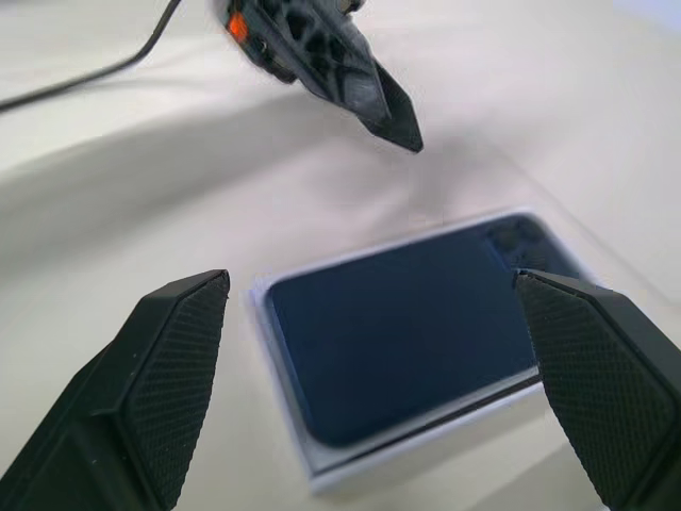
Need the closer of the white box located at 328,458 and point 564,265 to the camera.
The white box located at 328,458
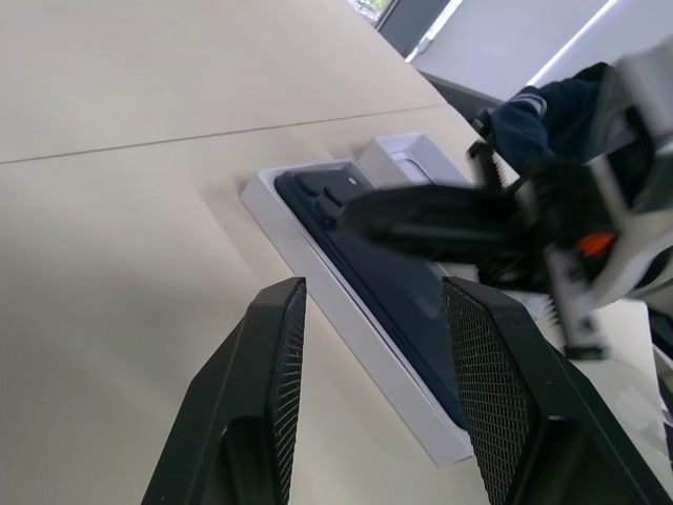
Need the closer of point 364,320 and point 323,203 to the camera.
Point 364,320
